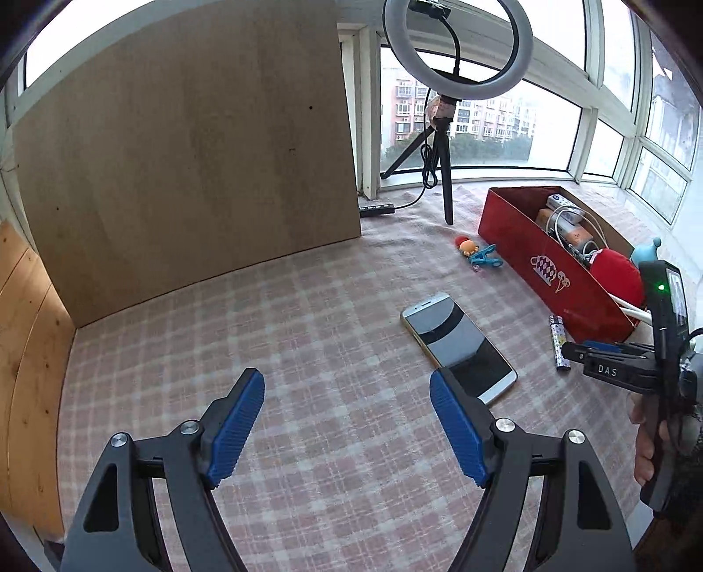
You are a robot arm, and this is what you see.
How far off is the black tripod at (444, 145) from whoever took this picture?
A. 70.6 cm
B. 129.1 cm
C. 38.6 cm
C. 38.6 cm
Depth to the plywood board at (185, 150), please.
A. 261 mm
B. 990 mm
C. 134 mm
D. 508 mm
A. 261 mm
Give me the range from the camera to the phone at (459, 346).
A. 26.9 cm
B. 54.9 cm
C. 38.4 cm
A. 26.9 cm
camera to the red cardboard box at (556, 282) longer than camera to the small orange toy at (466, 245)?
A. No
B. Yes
A. No
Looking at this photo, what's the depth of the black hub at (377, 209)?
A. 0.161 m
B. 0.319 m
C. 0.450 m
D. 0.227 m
C. 0.450 m
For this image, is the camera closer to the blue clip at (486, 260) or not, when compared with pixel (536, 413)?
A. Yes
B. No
B. No
